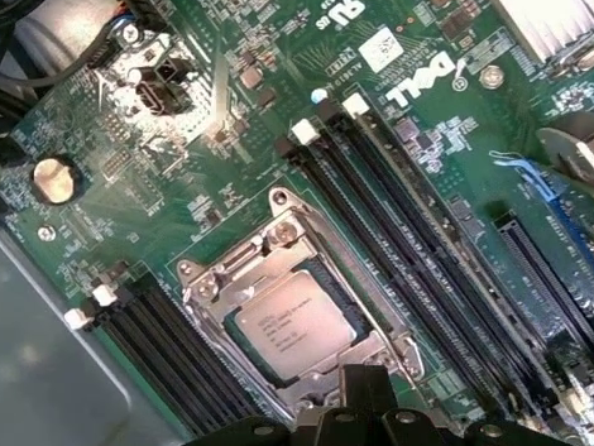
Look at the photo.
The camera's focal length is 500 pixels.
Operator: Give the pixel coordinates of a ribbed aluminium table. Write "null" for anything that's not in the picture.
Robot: null
Operator: Can you tell how far the spot at x=511, y=369 is from the camera in centimeters?
Robot: 20.0cm
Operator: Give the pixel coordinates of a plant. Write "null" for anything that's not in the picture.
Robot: null
